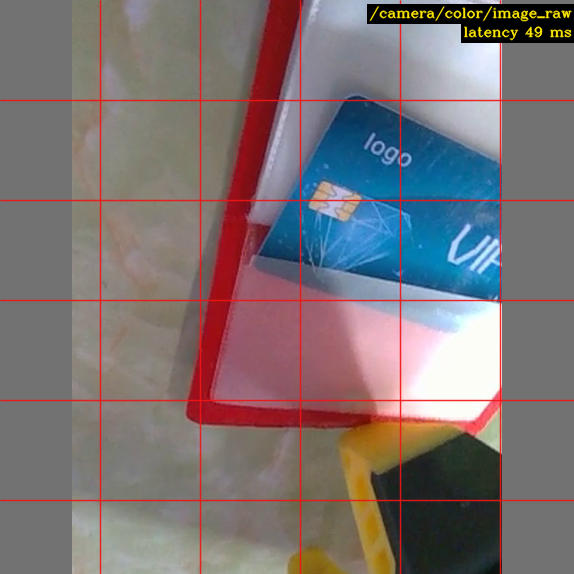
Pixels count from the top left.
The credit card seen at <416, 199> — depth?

about 13.5 cm

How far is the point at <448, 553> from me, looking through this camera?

about 13.7 cm

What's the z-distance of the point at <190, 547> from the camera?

about 25.1 cm

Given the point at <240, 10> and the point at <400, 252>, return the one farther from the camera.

the point at <400, 252>

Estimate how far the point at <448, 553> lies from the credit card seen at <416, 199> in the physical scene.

about 8.9 cm

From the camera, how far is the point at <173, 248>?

about 15.4 cm

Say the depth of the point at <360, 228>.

about 14.0 cm

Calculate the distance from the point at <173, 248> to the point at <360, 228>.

about 5.1 cm

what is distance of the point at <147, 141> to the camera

about 13.5 cm

